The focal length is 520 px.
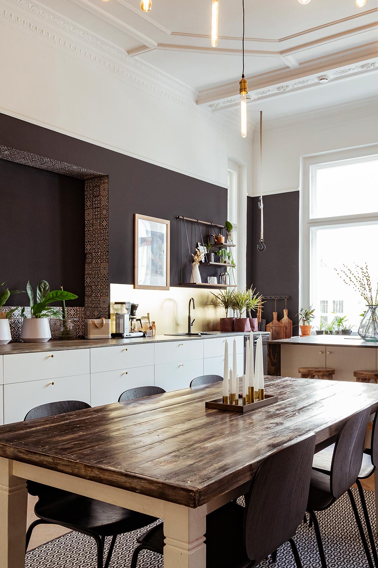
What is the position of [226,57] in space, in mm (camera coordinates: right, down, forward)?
(386, -2374, 5663)

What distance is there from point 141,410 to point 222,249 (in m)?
4.81

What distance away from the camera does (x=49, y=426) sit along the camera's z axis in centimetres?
202

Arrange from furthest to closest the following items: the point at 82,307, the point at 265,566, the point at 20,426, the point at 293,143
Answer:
the point at 293,143, the point at 82,307, the point at 265,566, the point at 20,426

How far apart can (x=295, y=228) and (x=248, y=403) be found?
5.37 m

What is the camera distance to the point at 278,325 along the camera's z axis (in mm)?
7392

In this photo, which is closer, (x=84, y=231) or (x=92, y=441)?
(x=92, y=441)

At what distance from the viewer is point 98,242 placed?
5.34 m

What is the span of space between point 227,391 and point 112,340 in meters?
2.58

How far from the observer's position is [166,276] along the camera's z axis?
6.09 m

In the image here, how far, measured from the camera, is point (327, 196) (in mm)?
7405

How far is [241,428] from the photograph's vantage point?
2.01m

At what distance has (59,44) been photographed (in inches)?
188

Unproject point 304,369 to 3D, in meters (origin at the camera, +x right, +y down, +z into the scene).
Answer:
(1.03, 0.76, 4.68)

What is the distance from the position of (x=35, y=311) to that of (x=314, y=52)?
154 inches

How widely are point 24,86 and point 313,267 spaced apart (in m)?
4.55

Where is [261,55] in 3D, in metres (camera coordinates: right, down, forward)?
(0.75, -2.36, 5.59)

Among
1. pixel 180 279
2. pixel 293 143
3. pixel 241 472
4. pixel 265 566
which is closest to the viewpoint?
pixel 241 472

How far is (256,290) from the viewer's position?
305 inches

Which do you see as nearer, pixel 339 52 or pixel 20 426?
pixel 20 426

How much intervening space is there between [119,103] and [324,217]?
3.35m

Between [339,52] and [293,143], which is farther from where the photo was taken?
[293,143]

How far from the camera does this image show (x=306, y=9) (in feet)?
15.8
